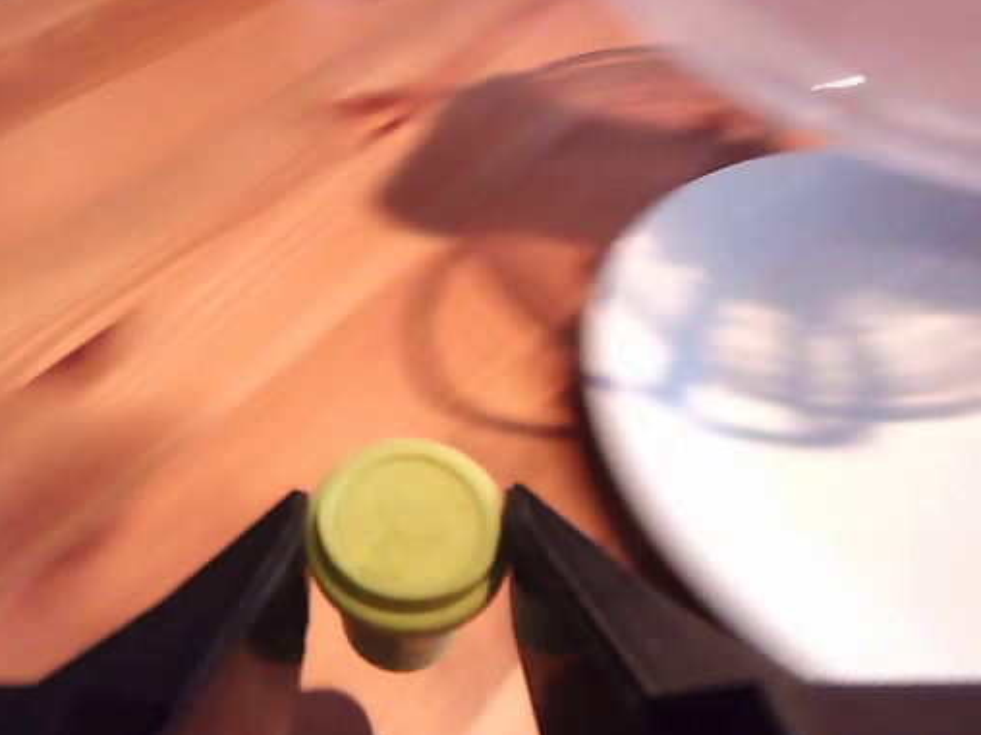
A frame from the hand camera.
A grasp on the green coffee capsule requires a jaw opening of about 2.8 cm.
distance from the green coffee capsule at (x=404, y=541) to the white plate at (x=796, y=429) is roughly 14.7 cm
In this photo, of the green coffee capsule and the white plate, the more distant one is the white plate.
